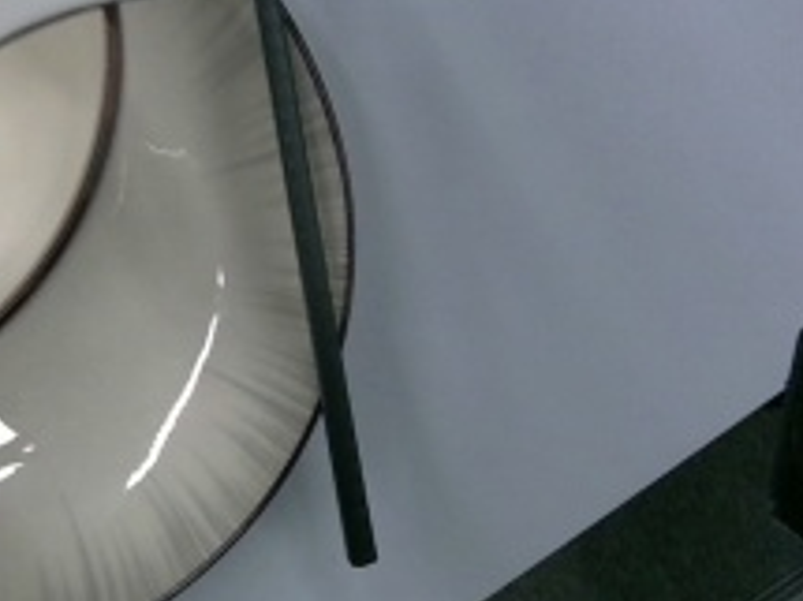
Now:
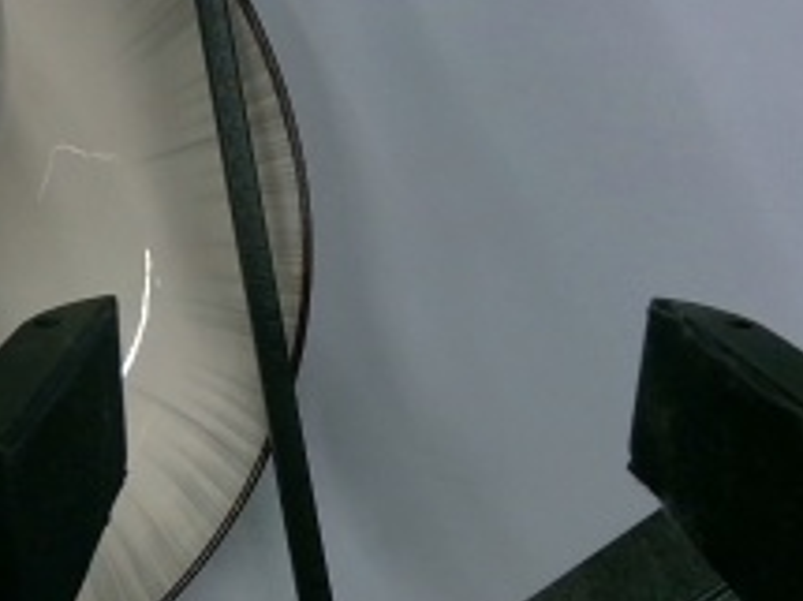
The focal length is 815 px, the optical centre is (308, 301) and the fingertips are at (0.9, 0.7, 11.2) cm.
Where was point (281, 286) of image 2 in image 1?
[329, 273]
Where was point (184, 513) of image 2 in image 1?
[248, 469]
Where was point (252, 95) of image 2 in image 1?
[306, 116]
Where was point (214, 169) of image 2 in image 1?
[275, 175]
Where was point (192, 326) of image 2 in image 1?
[254, 313]
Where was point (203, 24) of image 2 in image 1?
[268, 59]
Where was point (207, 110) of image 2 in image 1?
[270, 127]
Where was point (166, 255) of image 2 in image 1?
[234, 252]
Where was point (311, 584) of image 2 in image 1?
[355, 521]
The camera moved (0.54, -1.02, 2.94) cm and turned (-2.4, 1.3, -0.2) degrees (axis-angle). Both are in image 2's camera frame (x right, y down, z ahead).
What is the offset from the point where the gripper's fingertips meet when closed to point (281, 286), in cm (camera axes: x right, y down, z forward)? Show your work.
Match in image 1: (329, 273)
Lens distortion: small
With the camera's turn undone = (329, 273) rotated by (2.4, -1.3, 0.2) degrees = (311, 239)
Shift in y = 239 - 286 = -47 px
Pixels from centre = 239 - 301 = -62 px
Depth = (focal length · move down - pixels from centre · move ahead) / shift = (815 · (-1.02) - (-62) · 2.94) / (-47) = (-831.3 - (-182.28)) / (-47) = -649.02 / (-47) = 13.8 cm
Right of the camera = (x - centre x) · depth / focal length = (281 - 308) · 13.8 / 815 = -0.5 cm
Down from the camera = (y - centre y) · depth / focal length = (286 - 301) · 13.8 / 815 = -0.3 cm
From the fingertips = (right, down, depth) - fingertips = (-0.5, -0.3, 13.8) - (0.9, 0.7, 11.2) = (-1.4, -1.0, 2.6) cm
Would closing now pinch that exact spot? no
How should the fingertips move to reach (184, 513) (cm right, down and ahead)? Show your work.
Match in image 1: (248, 469)
Lens distortion: small
With the camera's turn undone = (248, 469) rotated by (2.4, -1.3, 0.2) degrees = (229, 434)
Shift in y = 434 - 513 = -79 px
Pixels from centre = 434 - 301 = 133 px
Depth = (focal length · move down - pixels from centre · move ahead) / shift = (815 · (-1.02) - 133 · 2.94) / (-79) = (-831.3 - 391.02) / (-79) = -1222.32 / (-79) = 15.5 cm
Right of the camera = (x - centre x) · depth / focal length = (184 - 308) · 15.5 / 815 = -2.4 cm
Down from the camera = (y - centre y) · depth / focal length = (513 - 301) · 15.5 / 815 = 4.0 cm
From the fingertips = (right, down, depth) - fingertips = (-2.4, 4.0, 15.5) - (0.9, 0.7, 11.2) = (-3.3, 3.3, 4.3) cm
Would closing now pinch that exact spot? no
